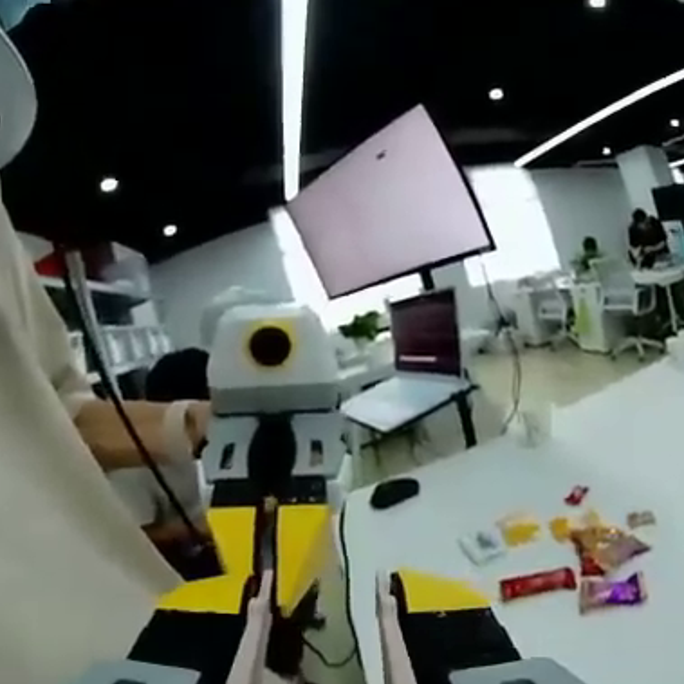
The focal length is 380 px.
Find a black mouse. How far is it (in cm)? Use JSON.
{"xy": [392, 488], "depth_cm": 72.1}
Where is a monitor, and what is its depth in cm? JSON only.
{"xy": [392, 203], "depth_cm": 81.0}
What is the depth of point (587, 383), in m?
2.74
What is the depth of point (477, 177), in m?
4.50
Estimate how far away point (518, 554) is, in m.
0.45
